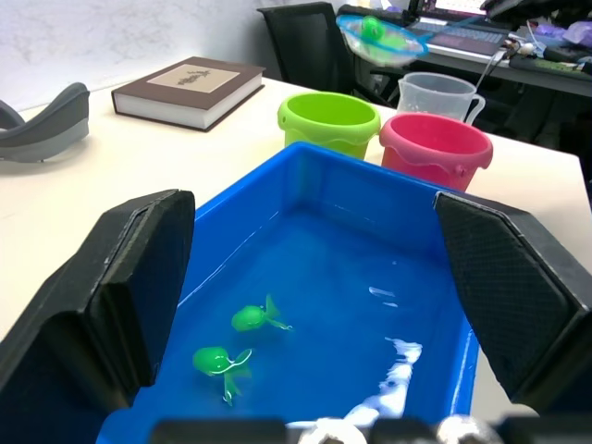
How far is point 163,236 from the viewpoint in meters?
0.07

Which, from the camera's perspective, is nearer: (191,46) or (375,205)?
(375,205)

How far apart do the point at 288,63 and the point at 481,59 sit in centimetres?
57.5

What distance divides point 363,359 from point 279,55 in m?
0.96

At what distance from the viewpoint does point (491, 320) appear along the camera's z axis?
0.07 metres

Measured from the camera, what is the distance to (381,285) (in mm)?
310

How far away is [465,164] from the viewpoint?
0.34 metres

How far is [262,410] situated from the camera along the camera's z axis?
20.9 centimetres

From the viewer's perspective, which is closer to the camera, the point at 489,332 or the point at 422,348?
the point at 489,332

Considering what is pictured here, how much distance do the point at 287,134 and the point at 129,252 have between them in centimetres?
35.5

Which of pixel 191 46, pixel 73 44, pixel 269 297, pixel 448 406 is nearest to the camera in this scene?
pixel 448 406

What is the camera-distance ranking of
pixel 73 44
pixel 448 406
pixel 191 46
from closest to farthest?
pixel 448 406 → pixel 73 44 → pixel 191 46

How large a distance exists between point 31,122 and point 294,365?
0.43 m

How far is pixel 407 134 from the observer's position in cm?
42.1

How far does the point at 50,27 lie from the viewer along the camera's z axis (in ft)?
1.94

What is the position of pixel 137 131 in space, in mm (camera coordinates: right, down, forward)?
(-242, -137, 561)

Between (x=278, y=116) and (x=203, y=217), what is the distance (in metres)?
0.20

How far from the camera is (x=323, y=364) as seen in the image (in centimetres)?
23.9

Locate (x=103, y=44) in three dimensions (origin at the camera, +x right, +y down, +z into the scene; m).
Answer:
(-0.356, -0.328, 0.675)

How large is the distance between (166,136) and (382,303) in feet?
1.39

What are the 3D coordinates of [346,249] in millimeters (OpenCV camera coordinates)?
(50, 28, 349)

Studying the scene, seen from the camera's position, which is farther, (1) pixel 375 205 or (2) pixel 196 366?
(1) pixel 375 205

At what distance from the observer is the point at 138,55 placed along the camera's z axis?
2.428 feet
